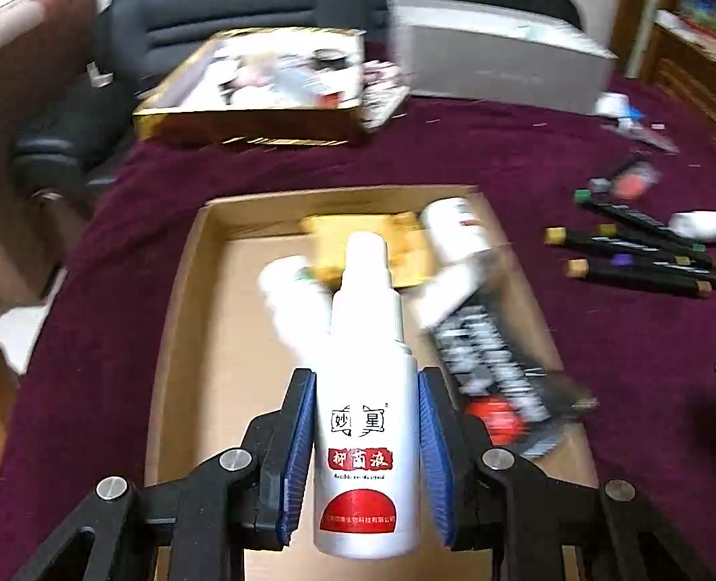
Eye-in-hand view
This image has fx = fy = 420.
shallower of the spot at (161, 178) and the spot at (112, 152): spot at (161, 178)
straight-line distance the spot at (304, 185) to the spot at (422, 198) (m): 0.112
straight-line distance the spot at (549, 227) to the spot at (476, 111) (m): 0.205
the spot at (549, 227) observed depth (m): 0.327
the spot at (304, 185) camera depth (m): 0.350
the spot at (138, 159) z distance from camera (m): 0.362
